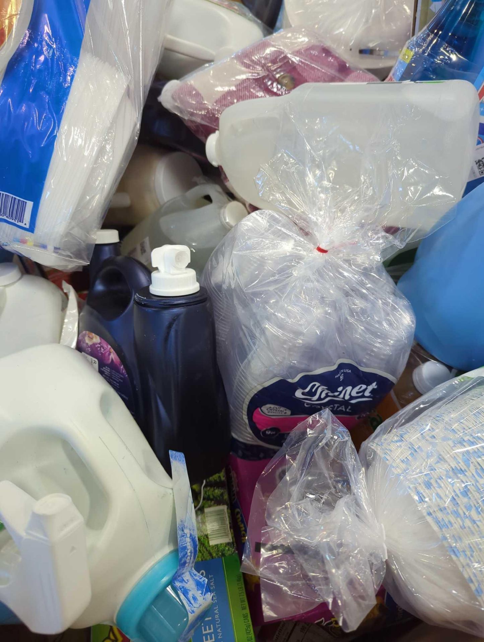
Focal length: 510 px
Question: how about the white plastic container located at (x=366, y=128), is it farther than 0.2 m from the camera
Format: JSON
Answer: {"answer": true}

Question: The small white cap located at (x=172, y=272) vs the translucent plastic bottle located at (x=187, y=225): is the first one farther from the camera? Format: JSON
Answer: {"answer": false}

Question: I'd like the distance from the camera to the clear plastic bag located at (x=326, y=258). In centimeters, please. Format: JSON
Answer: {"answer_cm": 48.7}

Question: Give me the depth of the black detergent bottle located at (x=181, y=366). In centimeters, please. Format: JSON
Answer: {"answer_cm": 47.4}

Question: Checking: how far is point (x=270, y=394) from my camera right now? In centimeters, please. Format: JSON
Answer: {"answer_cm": 49.9}

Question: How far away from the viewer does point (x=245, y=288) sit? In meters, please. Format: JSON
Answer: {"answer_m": 0.492}

